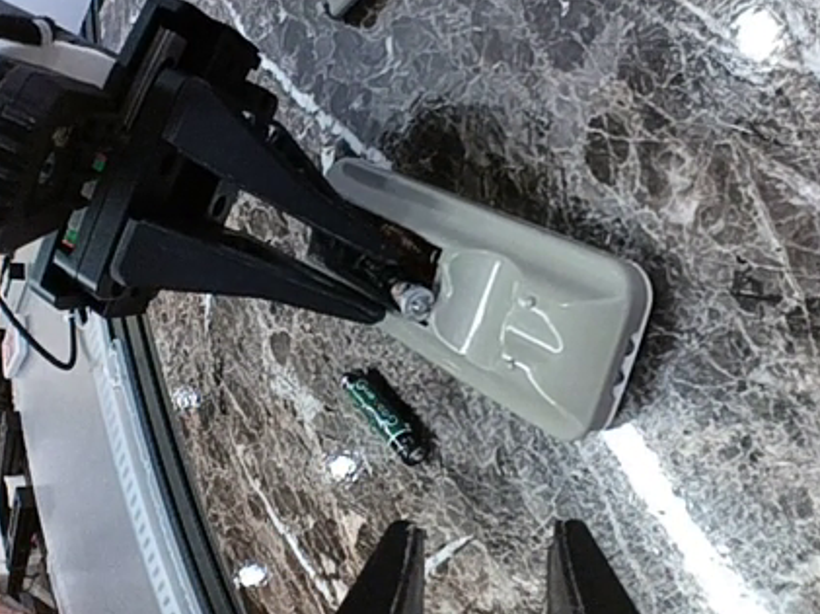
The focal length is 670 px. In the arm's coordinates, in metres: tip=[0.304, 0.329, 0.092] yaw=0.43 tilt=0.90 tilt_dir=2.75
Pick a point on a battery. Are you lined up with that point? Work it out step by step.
Battery: at (372, 394)
Where the gripper would land if it went straight down: (696, 457)
Gap right in the picture: about -0.116 m
Gap up in the picture: about 0.009 m
Picture right, in the arm's axes = (cos(yaw), sin(yaw)) = (cos(0.43), sin(0.43)) = (0.909, 0.417)
Picture up, in the arm's axes = (-sin(yaw), cos(yaw)) = (-0.417, 0.909)
Move = gap right * picture right + gap up * picture up = -0.116 * (0.909, 0.417) + 0.009 * (-0.417, 0.909) = (-0.109, -0.040) m
New position = tip + move = (0.304, 0.329) + (-0.109, -0.040) = (0.195, 0.289) m
Distance to move = sqrt((-0.109)^2 + (-0.040)^2) = 0.116 m
Lined up (within 0.02 m)? 0.116 >= 0.02, so no
